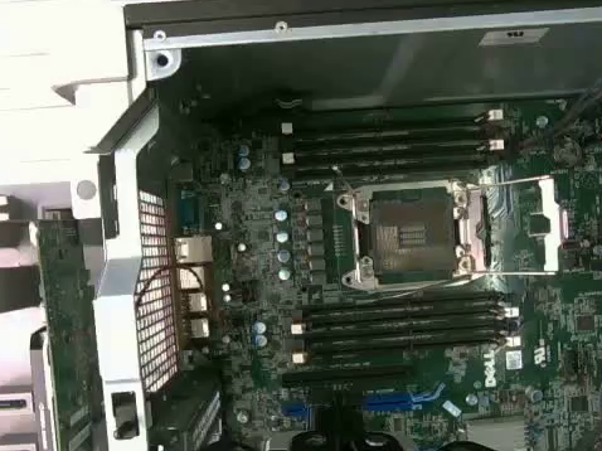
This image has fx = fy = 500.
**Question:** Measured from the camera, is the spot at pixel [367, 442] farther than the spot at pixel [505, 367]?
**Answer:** no

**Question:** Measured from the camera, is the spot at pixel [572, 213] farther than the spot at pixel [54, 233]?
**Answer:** yes

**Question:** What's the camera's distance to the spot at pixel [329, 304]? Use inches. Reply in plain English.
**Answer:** Along the camera's viewing axis, the spot at pixel [329, 304] is 13.7 inches out.

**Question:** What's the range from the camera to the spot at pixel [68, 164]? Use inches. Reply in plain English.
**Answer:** The estimated depth of the spot at pixel [68, 164] from the camera is 14.8 inches.

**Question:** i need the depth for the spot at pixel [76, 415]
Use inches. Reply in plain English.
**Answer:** The spot at pixel [76, 415] lies at roughly 12.2 inches from the camera.

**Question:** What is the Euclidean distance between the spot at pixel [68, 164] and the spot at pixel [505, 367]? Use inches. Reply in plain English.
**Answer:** Taking depth into account, the spot at pixel [68, 164] and the spot at pixel [505, 367] are 14.0 inches apart.

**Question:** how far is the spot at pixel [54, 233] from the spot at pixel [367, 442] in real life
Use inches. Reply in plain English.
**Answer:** The spot at pixel [367, 442] and the spot at pixel [54, 233] are 10.2 inches apart.

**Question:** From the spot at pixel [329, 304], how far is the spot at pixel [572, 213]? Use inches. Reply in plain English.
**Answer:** In the real scene, the spot at pixel [329, 304] and the spot at pixel [572, 213] are separated by 7.4 inches, point to point.

